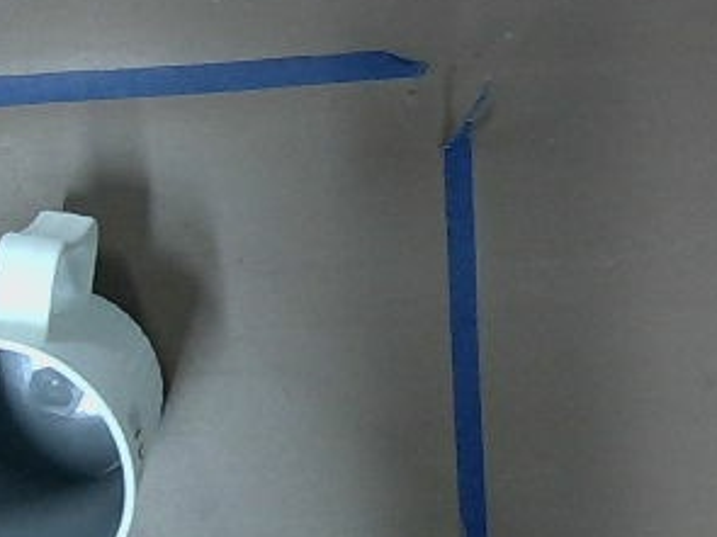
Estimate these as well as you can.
### How far away from the viewer does the surface at (650,314) sit?
1. 14.7 in 2. 31.6 in
1. 14.7 in

### What depth would a depth sensor at the camera report for the surface at (232,297)?
1. 14.3 in 2. 111.8 in 3. 56.4 in 4. 28.4 in
1. 14.3 in

### Estimate depth: the surface at (713,268).
1. 14.7 in 2. 27.4 in
1. 14.7 in

### Along the viewing direction, how far away is the surface at (100,484)?
1. 68.6 in 2. 149.4 in 3. 31.5 in 4. 14.5 in
4. 14.5 in

### Need depth of the surface at (601,181) from the camera.
1. 5.1 in 2. 10.1 in 3. 14.3 in 4. 7.2 in
3. 14.3 in

### How far back from the lens is the surface at (166,244)?
1. 22.9 in 2. 14.2 in
2. 14.2 in

### Estimate the distance from the camera to the surface at (713,195).
1. 7.2 in 2. 14.5 in
2. 14.5 in

